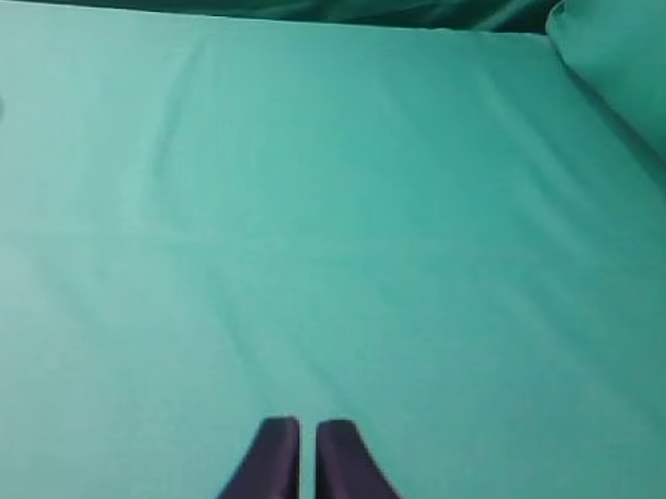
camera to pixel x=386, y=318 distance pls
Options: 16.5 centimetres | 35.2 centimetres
35.2 centimetres
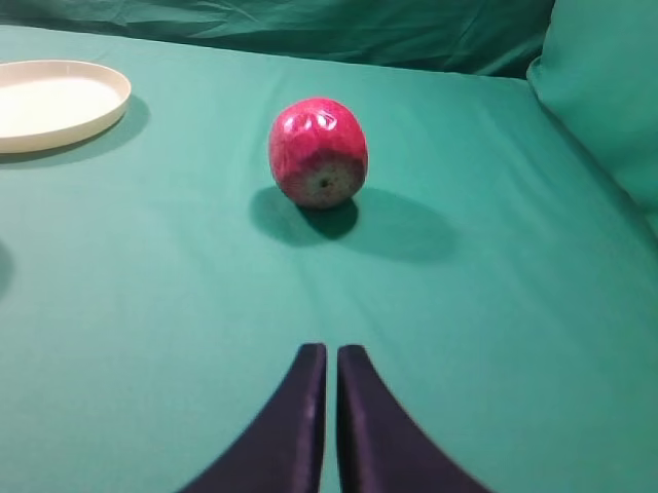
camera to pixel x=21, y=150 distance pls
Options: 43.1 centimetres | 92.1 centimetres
43.1 centimetres
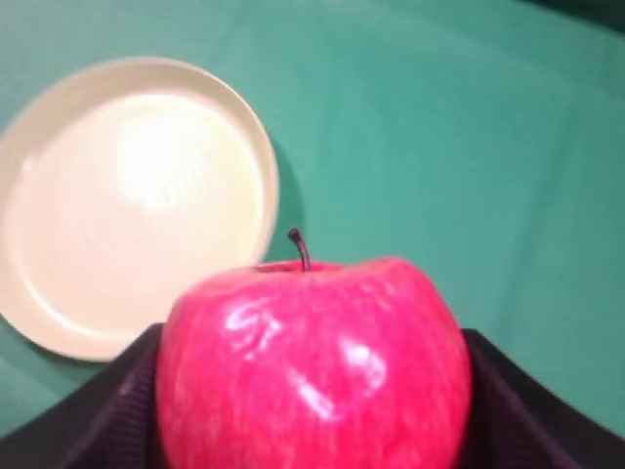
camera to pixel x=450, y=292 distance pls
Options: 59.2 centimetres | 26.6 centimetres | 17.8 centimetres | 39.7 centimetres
26.6 centimetres
